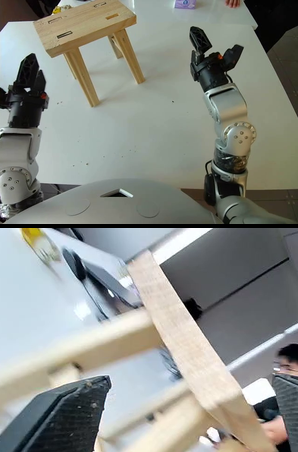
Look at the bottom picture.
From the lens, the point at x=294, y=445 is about 75 mm away.
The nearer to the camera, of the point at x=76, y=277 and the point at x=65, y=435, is the point at x=65, y=435.
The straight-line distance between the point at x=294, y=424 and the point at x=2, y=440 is 89 mm.
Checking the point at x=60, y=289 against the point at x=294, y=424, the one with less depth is the point at x=294, y=424.
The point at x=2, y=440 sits 60 mm from the camera.
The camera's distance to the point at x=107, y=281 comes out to 946 mm.
